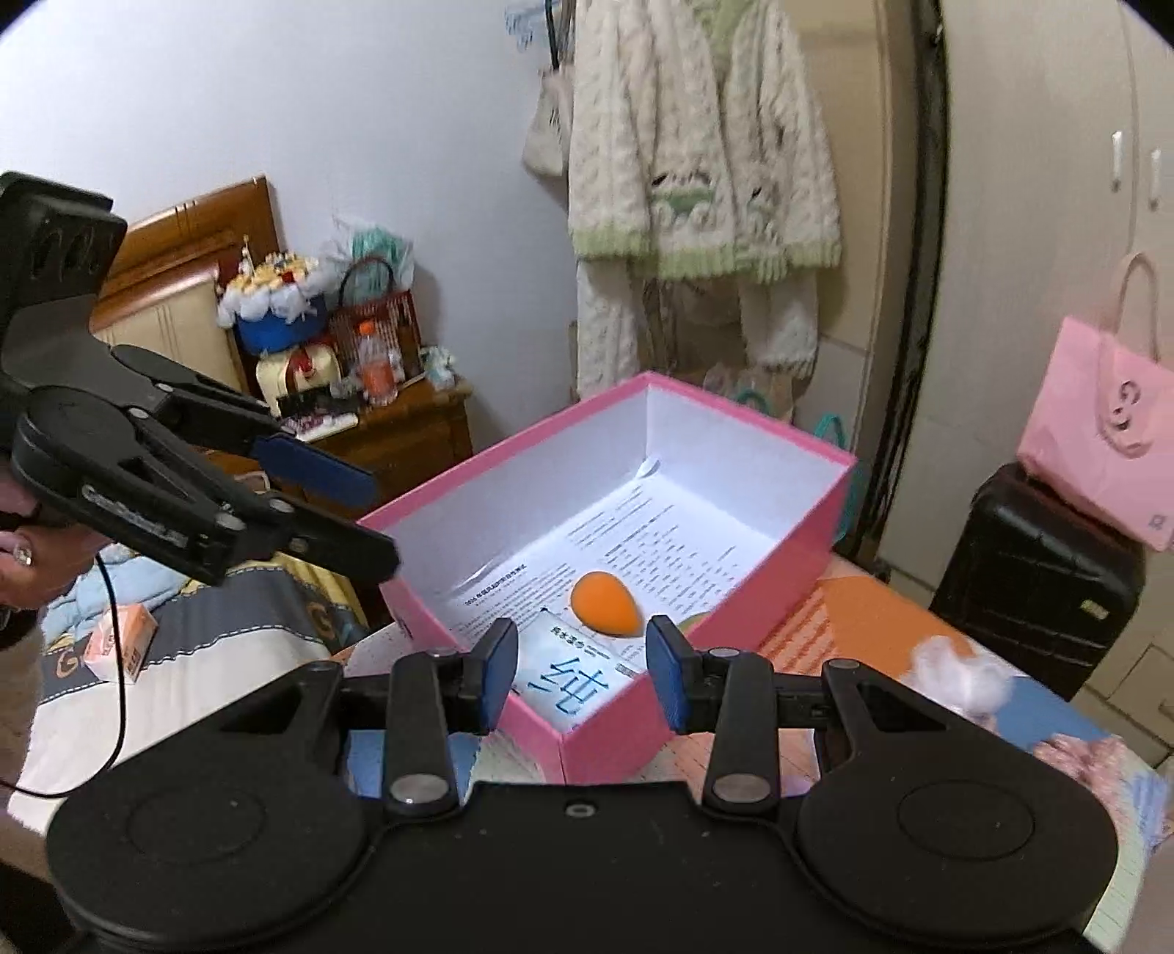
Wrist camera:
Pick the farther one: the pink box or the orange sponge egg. The orange sponge egg
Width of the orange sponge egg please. 0.055 m
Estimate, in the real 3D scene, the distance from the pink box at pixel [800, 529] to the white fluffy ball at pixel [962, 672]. 0.142 m
